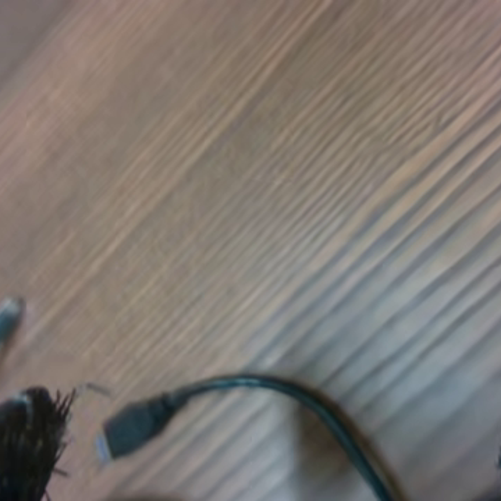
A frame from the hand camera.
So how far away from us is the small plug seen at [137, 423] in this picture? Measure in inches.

7.5in

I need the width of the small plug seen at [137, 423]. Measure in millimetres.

18mm

